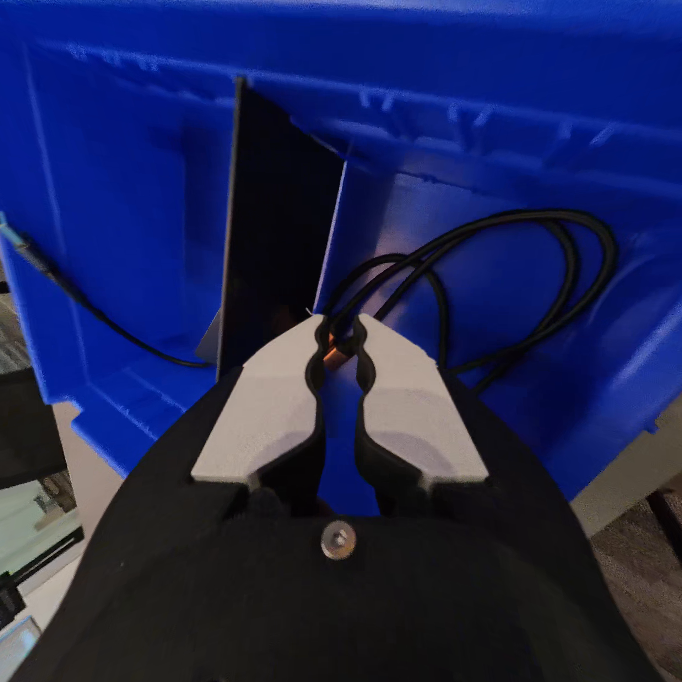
- So how far away from us is the blue bin @ x=110, y=166 in this picture in mm? Return JSON.
- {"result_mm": 174}
- Work out how much farther the spot at pixel x=106, y=242 lies from the camera than the spot at pixel x=250, y=168 does. Give it in mm. Return JSON.
- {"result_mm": 89}
- Tell me how far into the scene the black divider @ x=273, y=228 sits, measured from the camera. Give it in mm. Return JSON.
- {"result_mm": 124}
- Range to the spot at pixel x=303, y=324 in mm? Return JSON.
- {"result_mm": 117}
- Looking at this photo, what's the depth of the spot at pixel x=465, y=126 in mm? Return JSON.
- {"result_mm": 74}
- Judging by depth only, is the spot at pixel x=296, y=642 nearer to the viewer than the spot at pixel x=42, y=54? Return JSON.
- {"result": true}
- Is the camera more than 300 mm away from the spot at pixel x=413, y=223? Return JSON.
- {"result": false}
